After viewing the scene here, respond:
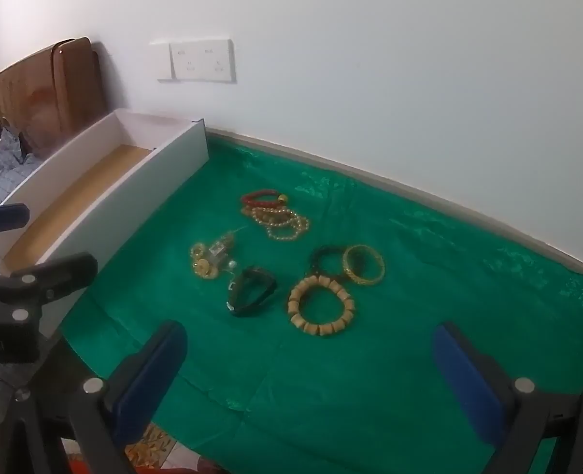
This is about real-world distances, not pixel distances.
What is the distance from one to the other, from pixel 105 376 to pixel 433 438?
1.373ft

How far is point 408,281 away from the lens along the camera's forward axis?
0.413m

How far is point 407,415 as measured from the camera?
28.4 cm

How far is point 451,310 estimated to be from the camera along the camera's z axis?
377 millimetres

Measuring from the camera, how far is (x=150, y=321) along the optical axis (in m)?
0.365

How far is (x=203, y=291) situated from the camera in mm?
402

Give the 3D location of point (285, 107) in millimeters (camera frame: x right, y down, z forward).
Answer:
(-13, -237, 508)

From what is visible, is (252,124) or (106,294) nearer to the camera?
(106,294)

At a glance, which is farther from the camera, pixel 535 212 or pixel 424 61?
pixel 535 212

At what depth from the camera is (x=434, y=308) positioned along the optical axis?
0.381 metres

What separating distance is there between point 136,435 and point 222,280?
35.4 cm

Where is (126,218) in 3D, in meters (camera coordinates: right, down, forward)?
(-0.280, -0.030, 0.449)

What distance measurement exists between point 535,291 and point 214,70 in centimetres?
72.8

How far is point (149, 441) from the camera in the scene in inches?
32.79

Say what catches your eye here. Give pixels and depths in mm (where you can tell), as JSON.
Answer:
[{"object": "black band", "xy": [249, 291]}, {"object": "dark bead bracelet", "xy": [323, 260]}, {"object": "white box", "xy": [145, 190], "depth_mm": 471}, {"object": "wooden bead bracelet", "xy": [321, 304]}, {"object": "gold bangle", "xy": [364, 270]}]

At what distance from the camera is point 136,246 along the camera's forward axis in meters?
0.454

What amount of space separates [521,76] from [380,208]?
0.327 metres

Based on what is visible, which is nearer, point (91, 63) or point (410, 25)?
point (410, 25)
